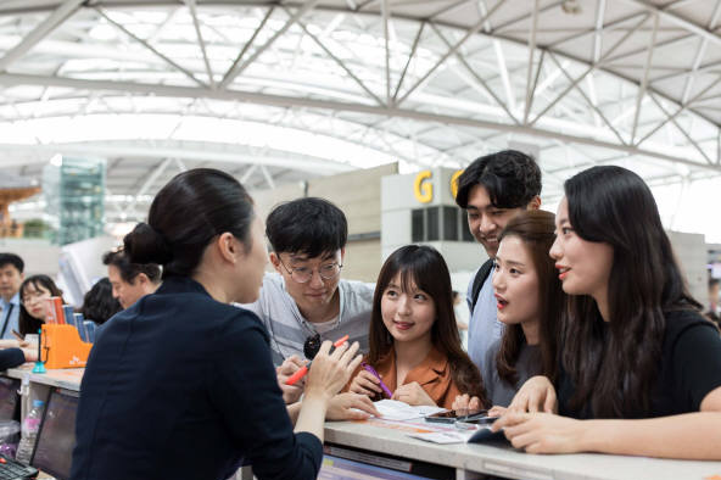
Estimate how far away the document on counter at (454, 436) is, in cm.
142.8
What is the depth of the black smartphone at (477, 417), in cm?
163.1
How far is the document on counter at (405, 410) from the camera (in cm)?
186.3
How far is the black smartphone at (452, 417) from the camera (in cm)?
169.0
